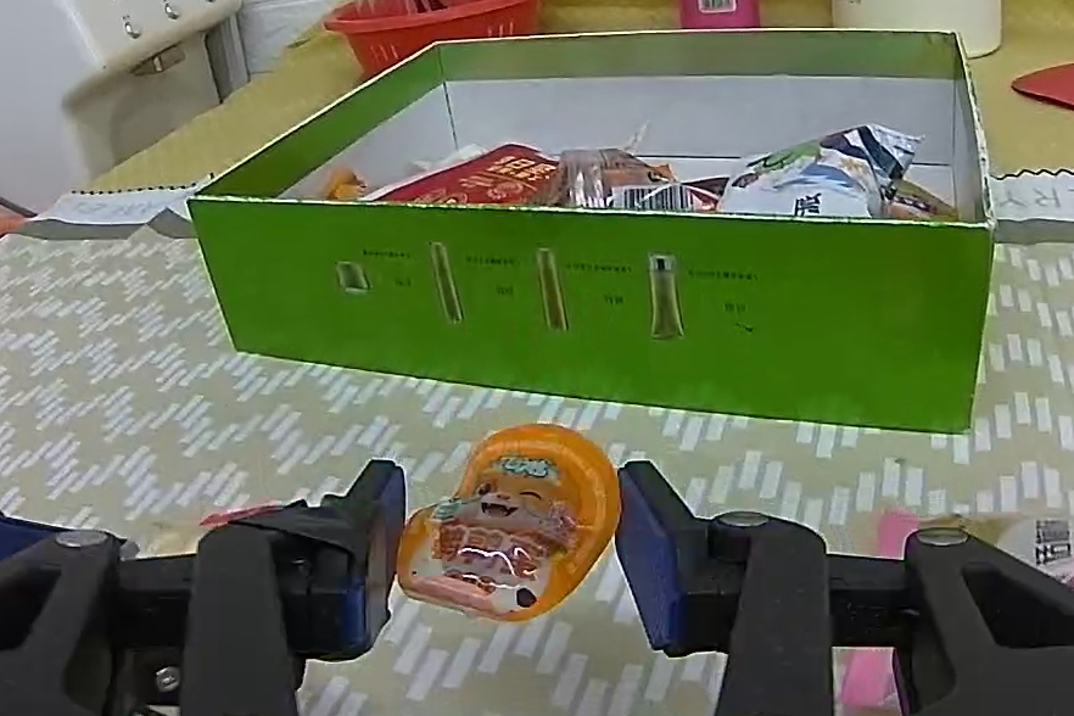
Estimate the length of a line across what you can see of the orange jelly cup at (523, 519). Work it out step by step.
Physical size ≈ 3.5 cm
Endpoints: (444, 607), (593, 443)
Size in pixels = √((593 − 444)² + (607 − 443)²) = 222 px
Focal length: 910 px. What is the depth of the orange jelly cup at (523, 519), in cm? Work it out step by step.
Distance = focal length × physical size ÷ size in pixels = 910 × 3.5 ÷ 222 = 14.3 cm
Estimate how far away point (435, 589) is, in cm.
13.2
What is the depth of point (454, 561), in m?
0.13
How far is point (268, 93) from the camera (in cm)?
75.6
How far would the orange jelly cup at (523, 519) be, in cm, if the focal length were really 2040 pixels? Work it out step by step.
Distance = focal length × physical size ÷ size in pixels = 2040 × 3.5 ÷ 222 = 32.2 cm
